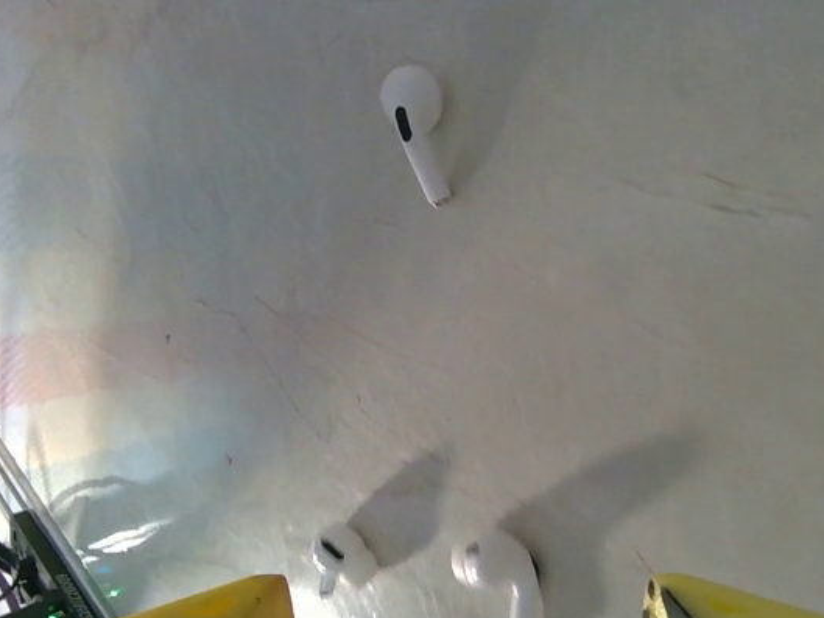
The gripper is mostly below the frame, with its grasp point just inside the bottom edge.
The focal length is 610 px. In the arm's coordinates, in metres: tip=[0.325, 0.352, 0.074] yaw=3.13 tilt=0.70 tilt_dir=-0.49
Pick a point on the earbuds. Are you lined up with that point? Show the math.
Earbuds: at (488, 573)
Where the gripper would land, going straight down: (621, 496)
Gap right in the picture ~ -0.031 m
Gap up in the picture ~ -0.023 m
Picture right, in the arm's axes = (cos(yaw), sin(yaw)) = (cos(3.13), sin(3.13)) = (-1.000, 0.012)
Picture up, in the arm's axes = (-sin(yaw), cos(yaw)) = (-0.012, -1.000)
Move = gap right * picture right + gap up * picture up = -0.031 * (-1.000, 0.012) + (-0.023) * (-0.012, -1.000) = (0.031, 0.023) m
Goal = tip + move = (0.325, 0.352) + (0.031, 0.023) = (0.356, 0.375) m
Distance to move = sqrt(0.031**2 + 0.023**2) = 0.039 m
Lined up (within 0.02 m)? 0.039 >= 0.02, so no
